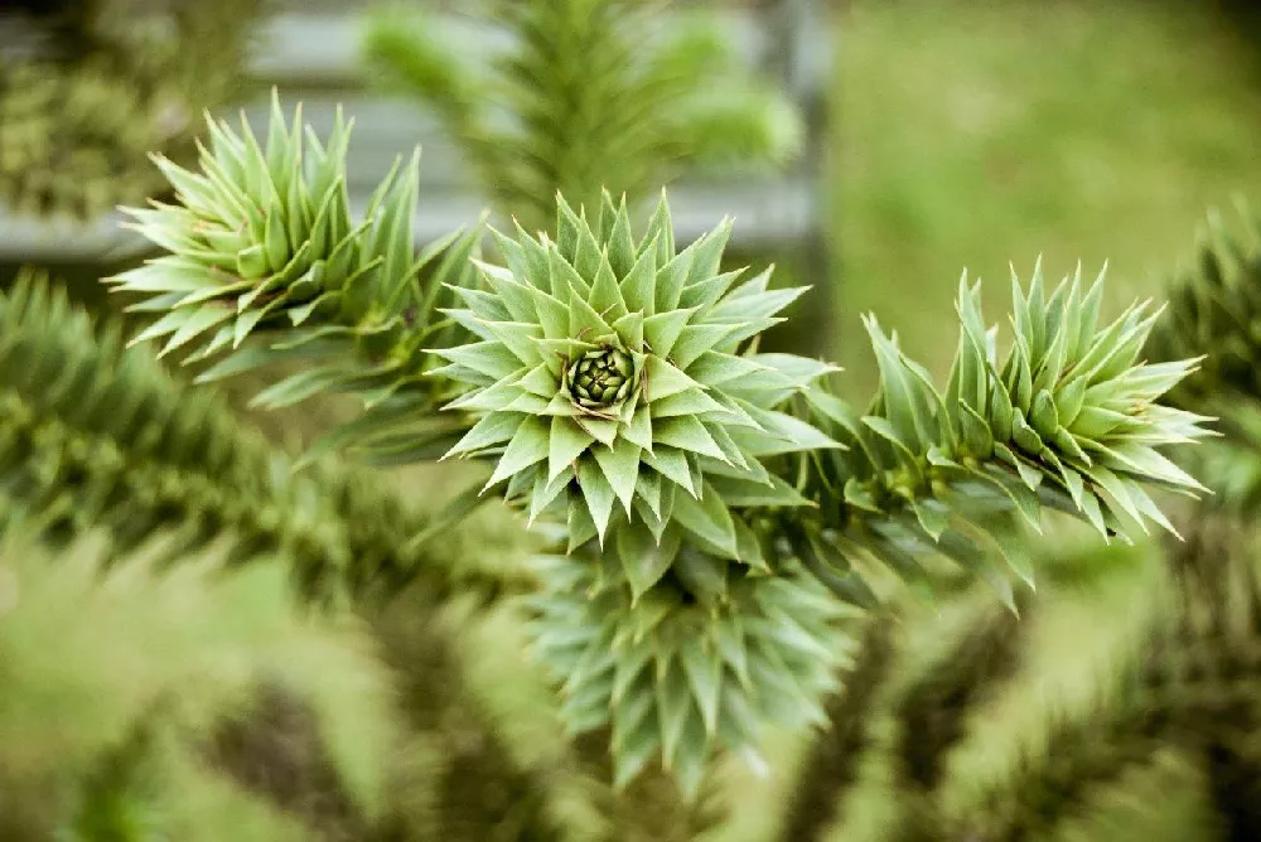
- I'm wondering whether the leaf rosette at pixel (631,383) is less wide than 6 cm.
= no
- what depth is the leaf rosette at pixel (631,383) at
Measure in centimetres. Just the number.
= 31.5
